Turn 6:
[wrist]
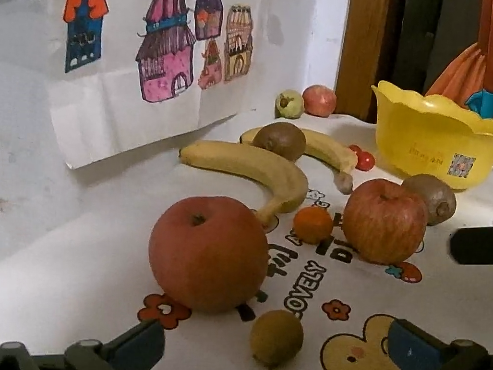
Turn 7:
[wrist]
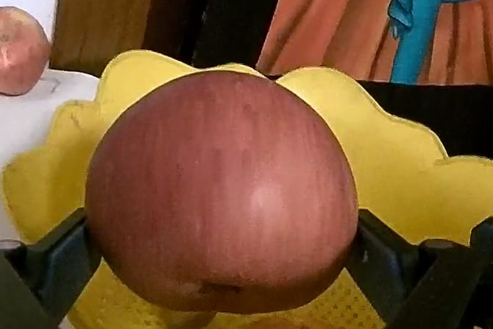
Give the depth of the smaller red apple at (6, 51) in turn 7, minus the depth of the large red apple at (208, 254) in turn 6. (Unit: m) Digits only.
0.192

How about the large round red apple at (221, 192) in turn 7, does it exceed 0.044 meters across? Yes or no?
yes

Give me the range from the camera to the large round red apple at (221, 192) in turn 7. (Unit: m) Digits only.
0.110

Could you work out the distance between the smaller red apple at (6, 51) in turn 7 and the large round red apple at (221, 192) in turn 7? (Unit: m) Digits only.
0.303

